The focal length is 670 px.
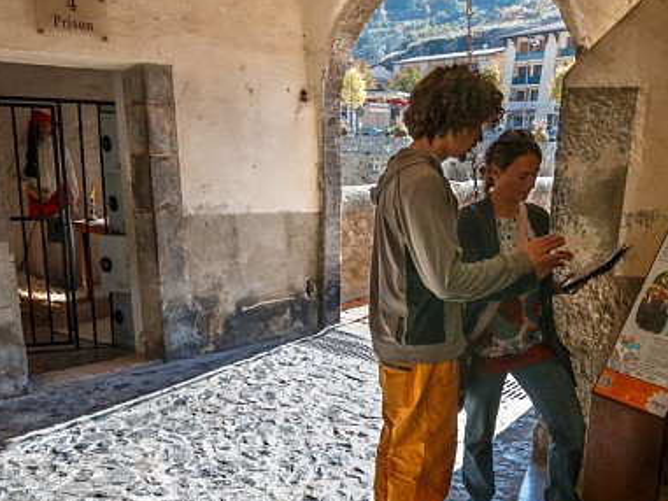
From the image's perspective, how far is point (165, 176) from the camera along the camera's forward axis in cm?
603

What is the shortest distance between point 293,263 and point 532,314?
4.55 metres

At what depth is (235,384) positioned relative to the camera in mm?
5521

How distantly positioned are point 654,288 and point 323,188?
183 inches

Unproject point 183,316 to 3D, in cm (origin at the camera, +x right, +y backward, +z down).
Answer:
(-138, -626, 62)

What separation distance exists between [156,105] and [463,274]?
4283 mm

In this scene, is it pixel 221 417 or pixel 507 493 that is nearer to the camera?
pixel 507 493

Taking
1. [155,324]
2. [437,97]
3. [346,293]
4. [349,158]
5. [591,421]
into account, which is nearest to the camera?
[437,97]

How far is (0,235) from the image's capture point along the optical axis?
16.9 feet

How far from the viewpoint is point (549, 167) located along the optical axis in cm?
2011

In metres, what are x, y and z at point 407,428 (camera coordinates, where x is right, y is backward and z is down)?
(0.28, -2.52, 0.68)

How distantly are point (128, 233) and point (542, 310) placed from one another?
4302 millimetres

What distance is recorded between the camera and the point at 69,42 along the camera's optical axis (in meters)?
5.41

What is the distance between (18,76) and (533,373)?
28.6 feet

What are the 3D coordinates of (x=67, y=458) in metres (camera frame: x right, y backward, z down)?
(-1.63, -4.13, 1.28)

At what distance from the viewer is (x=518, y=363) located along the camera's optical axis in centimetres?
284

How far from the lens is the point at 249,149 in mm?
6667

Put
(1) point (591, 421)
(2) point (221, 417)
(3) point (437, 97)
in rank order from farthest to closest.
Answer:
(2) point (221, 417) > (1) point (591, 421) > (3) point (437, 97)

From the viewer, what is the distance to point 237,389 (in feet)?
17.7

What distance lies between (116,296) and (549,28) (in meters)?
40.2

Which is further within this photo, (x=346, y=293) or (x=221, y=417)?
(x=346, y=293)

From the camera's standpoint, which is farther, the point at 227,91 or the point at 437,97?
the point at 227,91

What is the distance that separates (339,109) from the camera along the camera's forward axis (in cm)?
751
